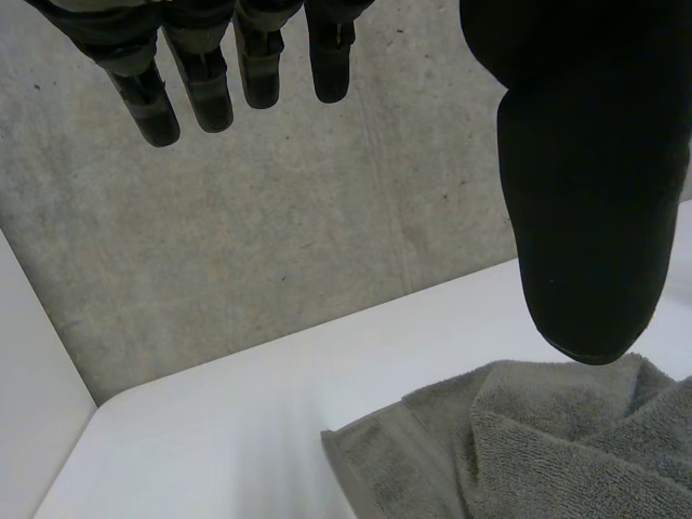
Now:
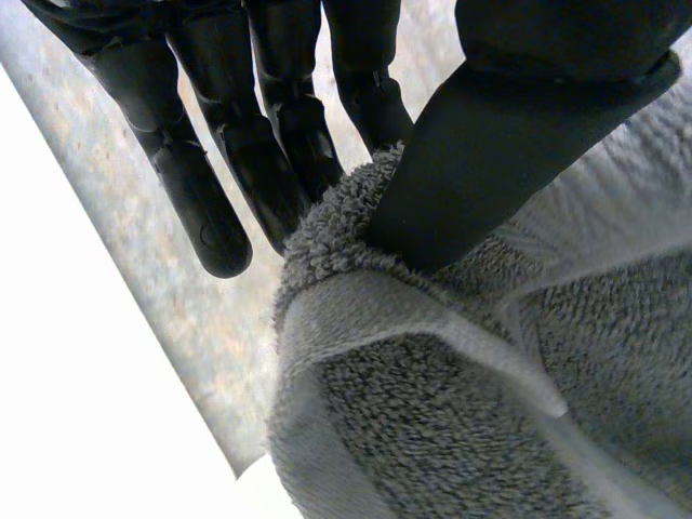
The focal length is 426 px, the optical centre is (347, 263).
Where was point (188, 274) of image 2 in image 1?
[63, 194]
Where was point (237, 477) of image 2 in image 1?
[96, 408]
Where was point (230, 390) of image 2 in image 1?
[100, 321]
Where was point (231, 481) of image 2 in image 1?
[90, 410]
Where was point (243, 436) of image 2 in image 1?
[109, 365]
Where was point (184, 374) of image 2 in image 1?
[47, 299]
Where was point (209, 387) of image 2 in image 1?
[75, 316]
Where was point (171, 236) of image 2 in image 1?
[45, 149]
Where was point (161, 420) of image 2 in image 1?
[13, 345]
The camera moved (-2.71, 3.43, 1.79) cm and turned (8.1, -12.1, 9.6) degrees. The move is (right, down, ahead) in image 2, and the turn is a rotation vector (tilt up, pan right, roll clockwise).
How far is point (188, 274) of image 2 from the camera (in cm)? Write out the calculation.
Same point in image 1: (63, 194)
Lens distortion: small
Without the rotation = (63, 194) rotated by (-8.1, 12.1, -9.6) degrees = (178, 295)
Shift in y = 295 - 274 = 21 px
Pixels from centre = 295 - 263 = 32 px
Depth = (focal length * move down - pixels from centre * move ahead) / shift = (426 * 3.43 - 32 * 1.79) / 21 = (1461.18 - 57.28) / 21 = 1403.9 / 21 = 66.9 cm
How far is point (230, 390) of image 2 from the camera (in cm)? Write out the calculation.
Same point in image 1: (100, 321)
Lens distortion: small
Without the rotation = (100, 321) rotated by (-8.1, 12.1, -9.6) degrees = (219, 407)
Shift in y = 407 - 390 = 17 px
Pixels from centre = 407 - 263 = 144 px
Depth = (focal length * move down - pixels from centre * move ahead) / shift = (426 * 3.43 - 144 * 1.79) / 17 = (1461.18 - 257.76) / 17 = 1203.42 / 17 = 70.8 cm
